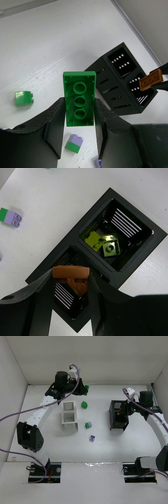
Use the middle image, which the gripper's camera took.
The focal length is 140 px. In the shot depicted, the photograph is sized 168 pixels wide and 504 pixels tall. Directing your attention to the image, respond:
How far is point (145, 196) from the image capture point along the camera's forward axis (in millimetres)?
333

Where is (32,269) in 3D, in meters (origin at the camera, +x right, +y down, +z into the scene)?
(-0.127, 0.043, 0.332)

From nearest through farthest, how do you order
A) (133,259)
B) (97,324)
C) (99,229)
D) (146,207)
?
(97,324) < (133,259) < (99,229) < (146,207)

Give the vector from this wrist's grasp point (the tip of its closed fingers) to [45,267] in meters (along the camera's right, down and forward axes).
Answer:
(-0.043, 0.002, 0.050)

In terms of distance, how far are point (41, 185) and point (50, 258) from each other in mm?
243

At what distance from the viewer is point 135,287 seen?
31.7cm

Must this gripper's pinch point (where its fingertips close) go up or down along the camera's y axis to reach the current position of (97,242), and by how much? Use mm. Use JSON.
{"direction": "up", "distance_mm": 39}

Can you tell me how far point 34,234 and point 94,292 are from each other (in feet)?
0.969

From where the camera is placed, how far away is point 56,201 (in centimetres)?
34.3

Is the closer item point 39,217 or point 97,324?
point 97,324

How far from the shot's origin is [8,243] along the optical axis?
0.340 metres

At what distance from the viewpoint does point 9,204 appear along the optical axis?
1.145ft

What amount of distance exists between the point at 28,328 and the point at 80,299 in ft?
0.719

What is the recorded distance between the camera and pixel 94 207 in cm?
20.3

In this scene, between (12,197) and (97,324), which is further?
(12,197)

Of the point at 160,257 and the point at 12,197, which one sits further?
the point at 12,197

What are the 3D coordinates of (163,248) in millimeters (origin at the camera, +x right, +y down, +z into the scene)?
(180, -9, 321)

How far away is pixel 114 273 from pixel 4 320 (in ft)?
0.538

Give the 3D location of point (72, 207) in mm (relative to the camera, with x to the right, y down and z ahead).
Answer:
(-30, -111, 340)

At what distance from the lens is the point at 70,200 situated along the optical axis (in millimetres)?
341

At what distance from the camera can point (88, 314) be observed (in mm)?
191

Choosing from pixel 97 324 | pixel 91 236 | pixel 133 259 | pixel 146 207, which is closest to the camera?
pixel 97 324

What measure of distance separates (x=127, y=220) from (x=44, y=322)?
19.4cm

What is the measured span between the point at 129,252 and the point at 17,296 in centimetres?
19.7

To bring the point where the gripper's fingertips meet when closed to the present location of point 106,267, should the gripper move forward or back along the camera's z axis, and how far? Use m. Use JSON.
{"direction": "forward", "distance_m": 0.047}

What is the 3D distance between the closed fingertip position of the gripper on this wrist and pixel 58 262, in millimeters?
74

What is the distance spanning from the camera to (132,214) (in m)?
0.204
